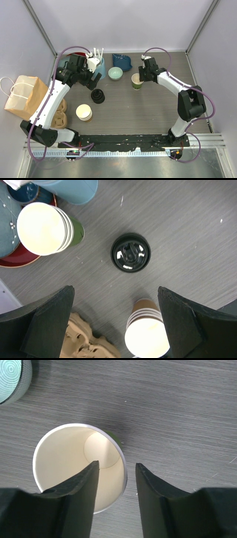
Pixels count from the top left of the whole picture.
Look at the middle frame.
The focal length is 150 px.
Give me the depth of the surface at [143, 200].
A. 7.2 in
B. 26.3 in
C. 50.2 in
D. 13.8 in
D
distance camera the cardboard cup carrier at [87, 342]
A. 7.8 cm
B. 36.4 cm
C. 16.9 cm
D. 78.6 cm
B
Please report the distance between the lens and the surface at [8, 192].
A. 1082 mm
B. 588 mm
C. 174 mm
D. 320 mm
D
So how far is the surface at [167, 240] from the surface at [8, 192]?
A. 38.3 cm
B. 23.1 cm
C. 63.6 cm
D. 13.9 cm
A
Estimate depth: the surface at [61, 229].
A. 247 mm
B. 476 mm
A
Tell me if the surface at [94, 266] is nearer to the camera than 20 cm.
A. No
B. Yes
A
